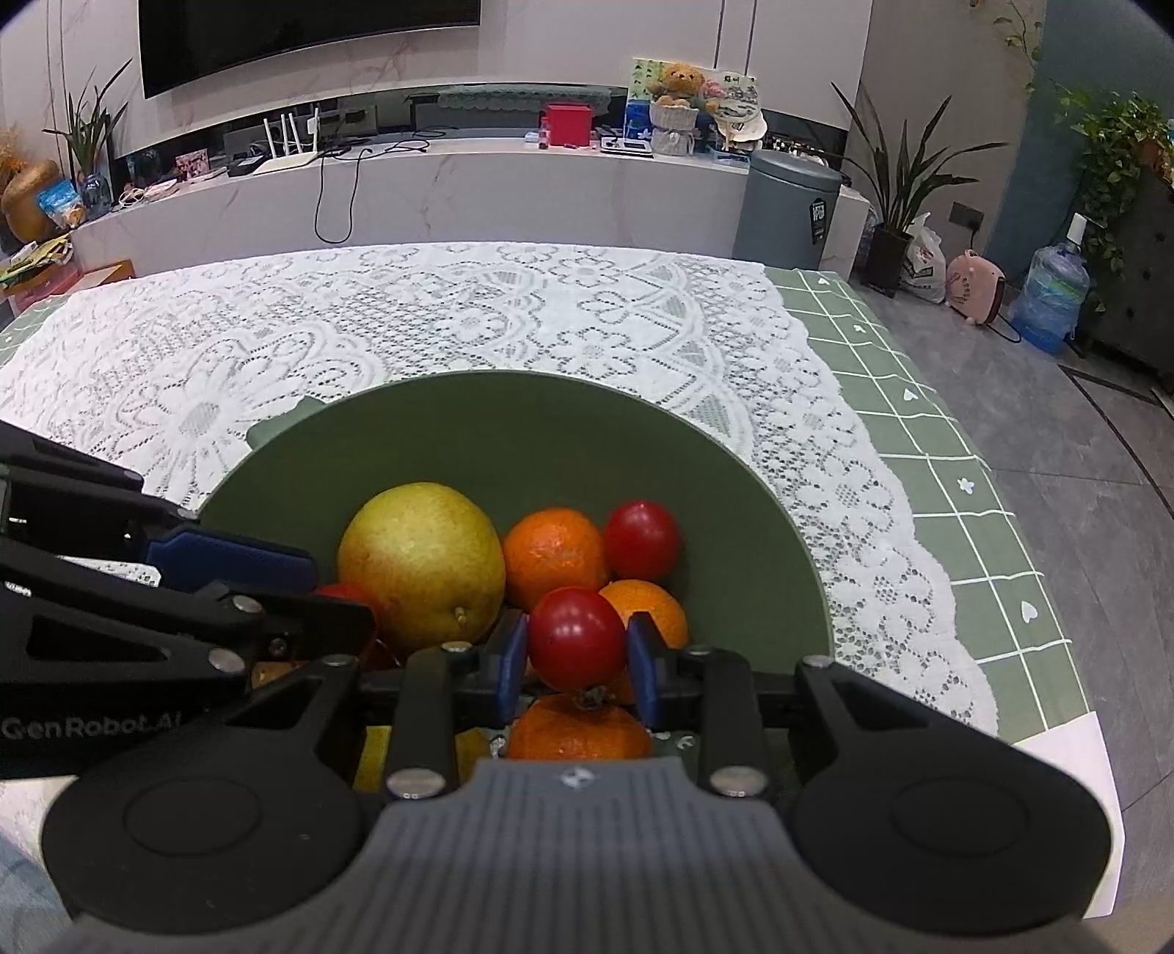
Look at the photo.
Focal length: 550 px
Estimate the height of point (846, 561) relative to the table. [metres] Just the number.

0.000

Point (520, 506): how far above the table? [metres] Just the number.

0.034

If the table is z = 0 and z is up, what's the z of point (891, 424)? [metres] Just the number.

0.000

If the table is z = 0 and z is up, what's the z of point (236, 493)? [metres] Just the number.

0.078

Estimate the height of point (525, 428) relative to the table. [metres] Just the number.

0.065

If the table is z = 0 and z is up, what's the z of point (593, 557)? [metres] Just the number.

0.039

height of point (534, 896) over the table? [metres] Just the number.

0.151

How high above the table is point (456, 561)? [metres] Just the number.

0.058

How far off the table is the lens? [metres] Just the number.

0.202

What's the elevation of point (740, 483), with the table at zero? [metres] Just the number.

0.078

